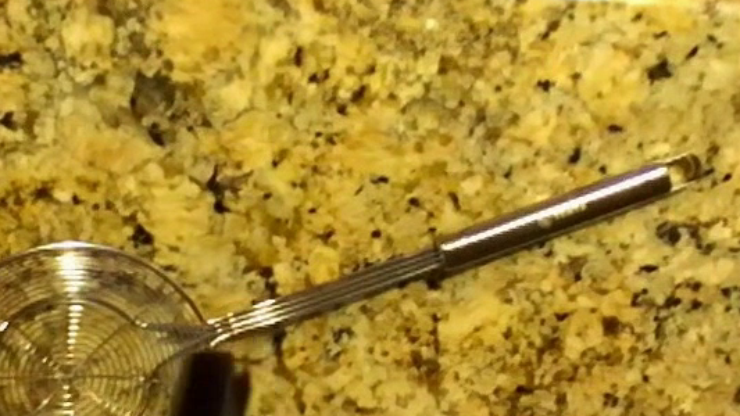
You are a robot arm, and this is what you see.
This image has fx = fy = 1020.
Prompt: Which is further off, the point at 220,397 or the point at 458,63? Tell me briefly.
Response: My answer is the point at 458,63.

Prompt: distance the point at 458,63 and the point at 214,230
Answer in metres. Tell me briefly.
Response: That's roughly 0.147 m.

Prompt: what is distance of the point at 485,171 to the camera
Answer in metres. Tell me briefly.
Response: 0.518 m from the camera.

Prompt: Report the depth value at the point at 413,71. Answer in metres. Tell me briefly.
Response: It's roughly 0.509 m from the lens.

Prompt: How far is the point at 513,160 away from the point at 614,204? Answer in metres. Tell me briefly.
Response: 0.054 m

Prompt: Could you check if the point at 614,204 is closer to the camera than 0.2 m? Yes or no?
Response: no

Prompt: In this image, is the point at 513,160 over 0.2 m away from the camera? Yes or no?
Response: yes

